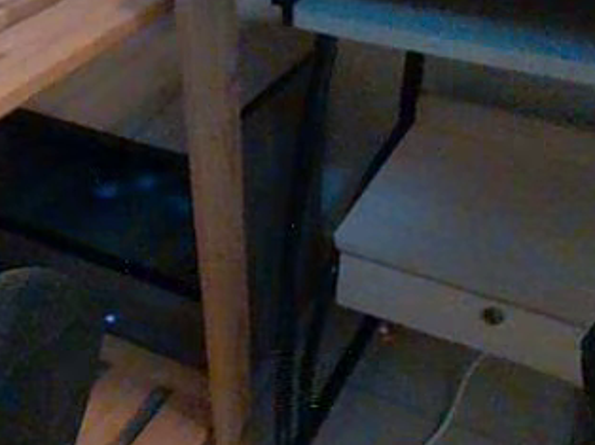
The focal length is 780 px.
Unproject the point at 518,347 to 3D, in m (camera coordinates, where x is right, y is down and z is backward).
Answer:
(0.208, 0.119, -0.728)

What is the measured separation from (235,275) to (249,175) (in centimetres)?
9.9

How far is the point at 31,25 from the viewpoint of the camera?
49.6cm

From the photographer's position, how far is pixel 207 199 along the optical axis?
62.6cm

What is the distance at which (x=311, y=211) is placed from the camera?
691 millimetres

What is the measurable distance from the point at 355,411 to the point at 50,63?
0.667 meters

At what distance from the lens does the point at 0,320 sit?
79 mm

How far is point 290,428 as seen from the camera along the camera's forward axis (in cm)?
86.4

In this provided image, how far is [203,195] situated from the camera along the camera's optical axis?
617mm

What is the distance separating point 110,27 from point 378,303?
405 mm

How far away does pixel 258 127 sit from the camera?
635 mm

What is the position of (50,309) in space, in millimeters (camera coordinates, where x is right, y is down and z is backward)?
(-28, 10, -85)

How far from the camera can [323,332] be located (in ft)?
2.760

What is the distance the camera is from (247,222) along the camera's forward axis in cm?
69.1

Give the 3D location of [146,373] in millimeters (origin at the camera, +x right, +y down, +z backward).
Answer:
(-178, 180, -902)
